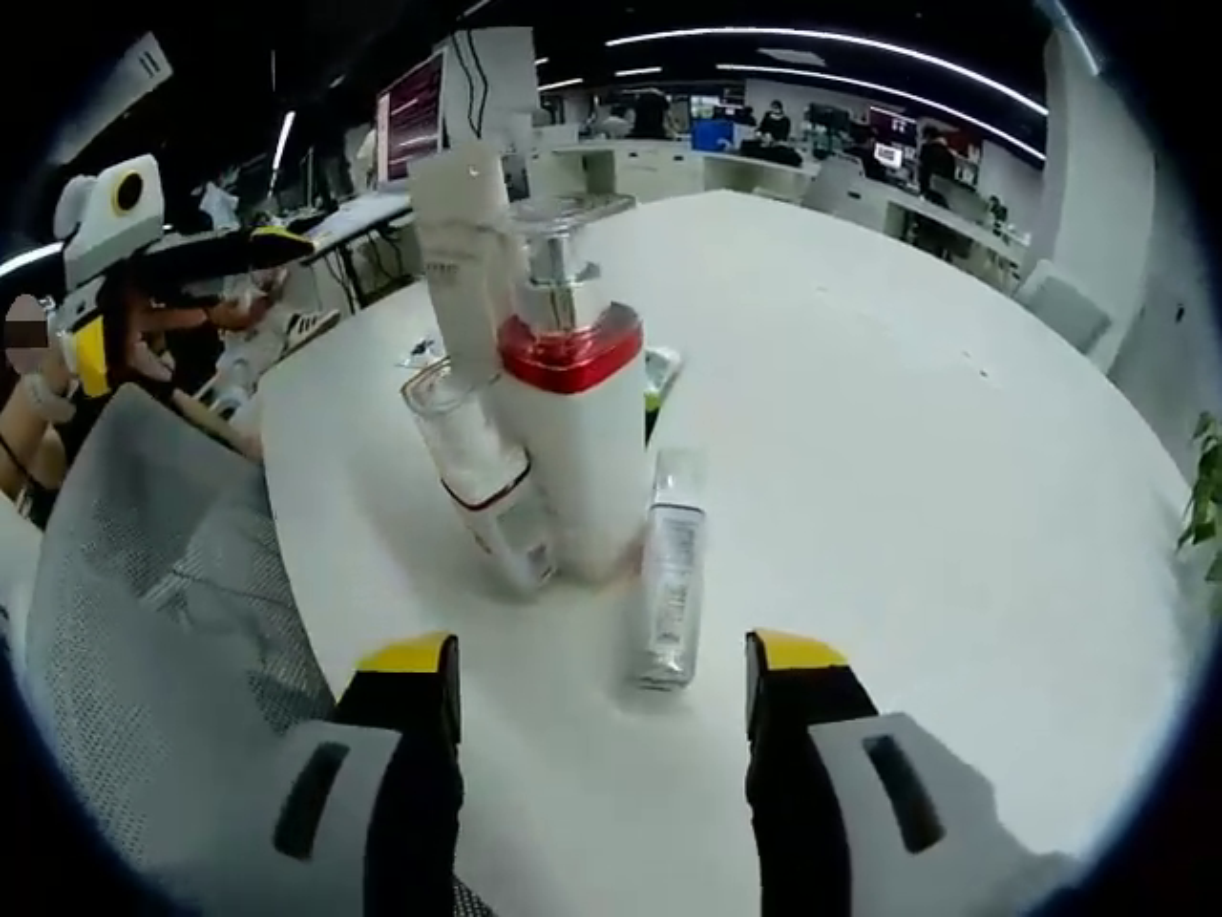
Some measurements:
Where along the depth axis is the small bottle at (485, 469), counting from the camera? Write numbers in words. Twelve centimetres.
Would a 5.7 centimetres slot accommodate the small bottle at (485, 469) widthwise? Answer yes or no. Yes.
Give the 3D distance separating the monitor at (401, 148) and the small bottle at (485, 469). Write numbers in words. Seventy-four centimetres.
